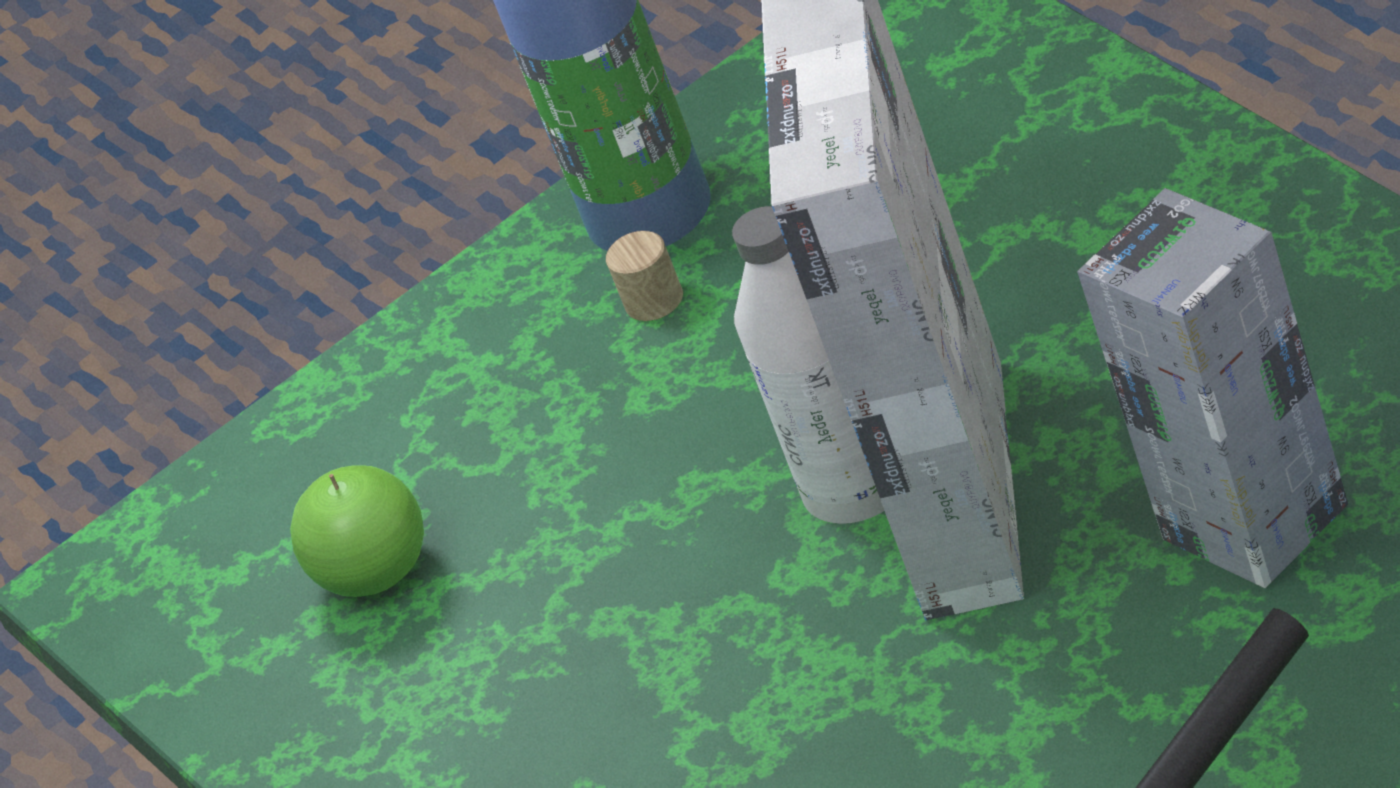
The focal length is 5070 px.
which is nearer, the box at (1214,385) or the spot at (553,158)
=> the box at (1214,385)
How far is the bottle at (798,378) from where the picture was taken?
=> about 2.64 m
Quick one: depth of the spot at (403,500)?
=> about 2.76 m
Which is closer: the cylinder at (644,275), the spot at (199,408)?
=> the cylinder at (644,275)
Find the depth of the spot at (994,588).
=> about 2.63 m
depth of the spot at (637,24)
=> about 2.85 m
How far away from the viewer does the spot at (594,11) sit?
=> about 2.81 m
